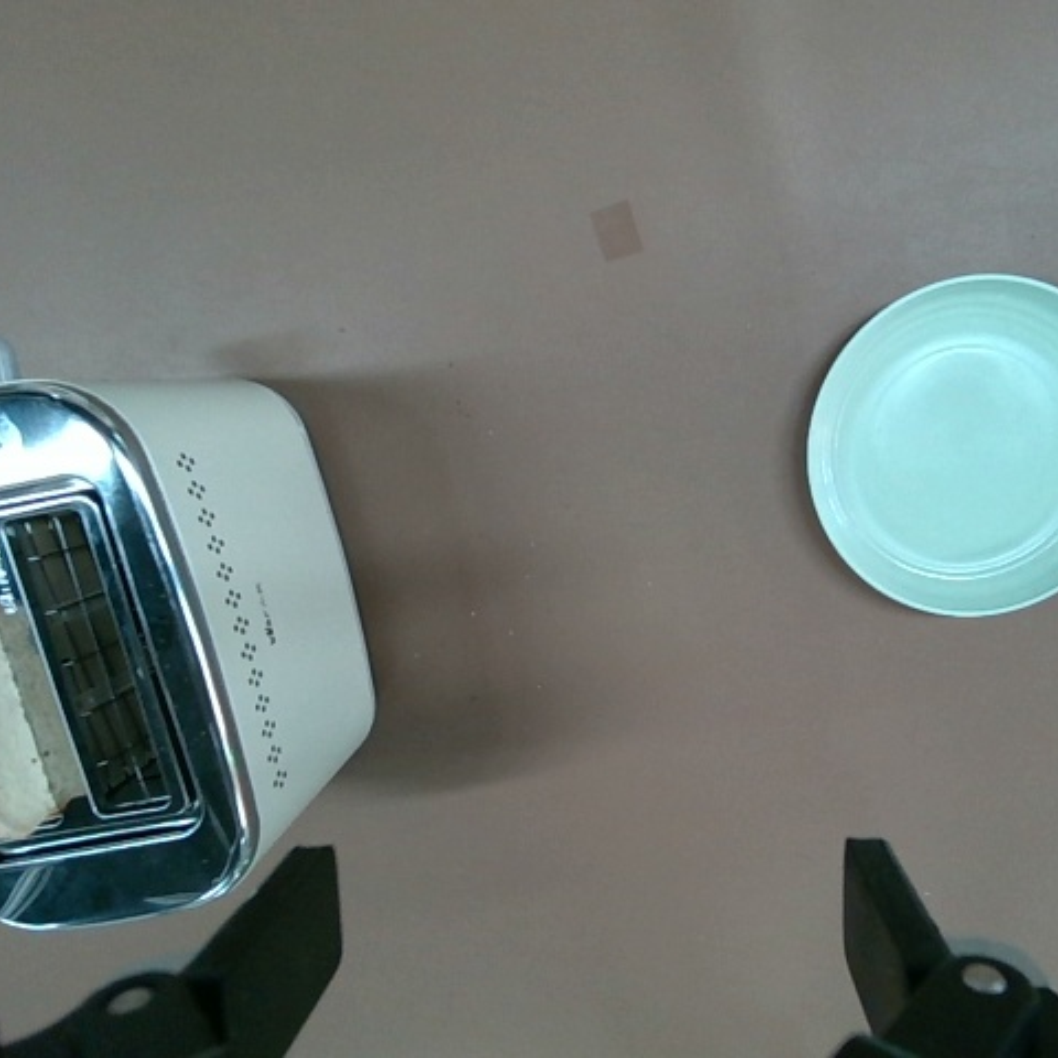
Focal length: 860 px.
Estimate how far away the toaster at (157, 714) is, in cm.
40.1
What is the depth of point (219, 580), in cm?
38.9
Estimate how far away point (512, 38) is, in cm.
48.4
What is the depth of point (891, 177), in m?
0.491
